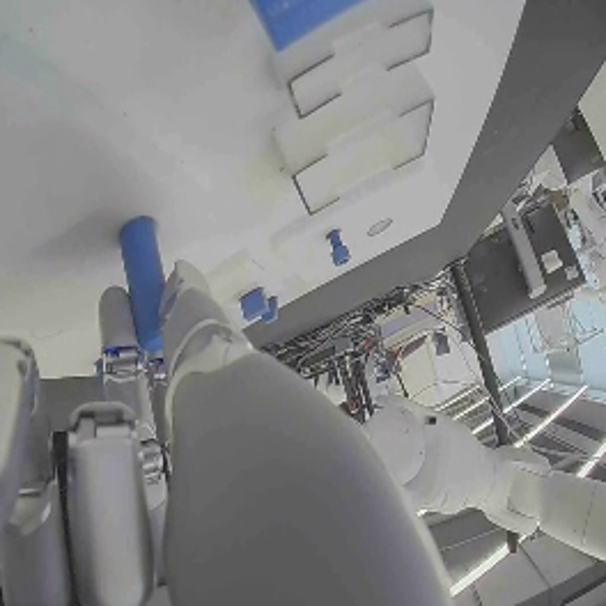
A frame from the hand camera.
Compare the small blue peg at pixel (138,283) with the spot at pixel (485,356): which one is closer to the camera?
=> The small blue peg at pixel (138,283)
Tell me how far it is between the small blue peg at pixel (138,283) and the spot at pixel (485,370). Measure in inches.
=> 27.7 inches
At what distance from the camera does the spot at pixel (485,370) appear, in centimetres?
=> 62.8 centimetres
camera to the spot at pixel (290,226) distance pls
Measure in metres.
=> 0.205 metres
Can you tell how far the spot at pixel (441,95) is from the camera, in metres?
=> 0.145 metres
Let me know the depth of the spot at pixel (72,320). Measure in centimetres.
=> 17.4 centimetres
